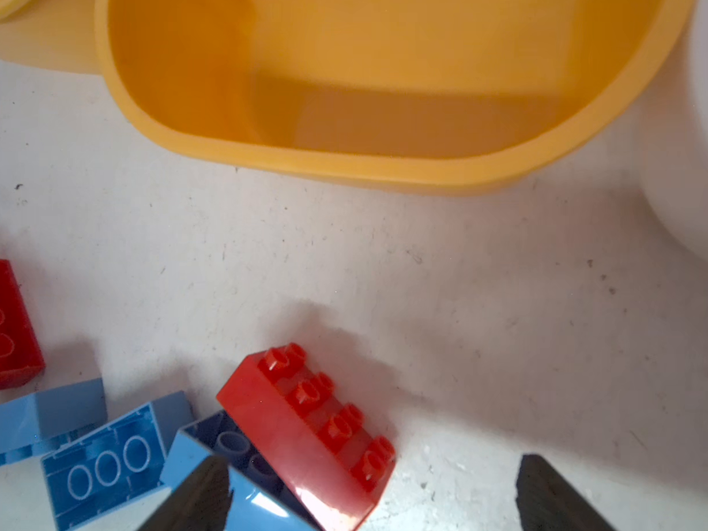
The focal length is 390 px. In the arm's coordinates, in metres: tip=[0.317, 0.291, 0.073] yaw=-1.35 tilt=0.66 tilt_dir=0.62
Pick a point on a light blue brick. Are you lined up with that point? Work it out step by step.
Light blue brick: at (267, 515)
Spot straight below the gripper: (408, 413)
Offset right in the picture ≈ -0.043 m
Offset up in the picture ≈ -0.026 m
Picture right, in the arm's axes = (cos(yaw), sin(yaw)) = (cos(-1.35), sin(-1.35)) = (0.219, -0.976)
Picture up, in the arm's axes = (-sin(yaw), cos(yaw)) = (0.976, 0.219)
Move = offset right × picture right + offset up × picture up = -0.043 × (0.219, -0.976) + (-0.026) × (0.976, 0.219) = (-0.035, 0.036) m
Goal = tip + move = (0.317, 0.291) + (-0.035, 0.036) = (0.282, 0.327) m
Length of the move = √((-0.035)² + 0.036²) = 0.050 m
Lined up (within 0.02 m)? 0.050 ≥ 0.02, so no
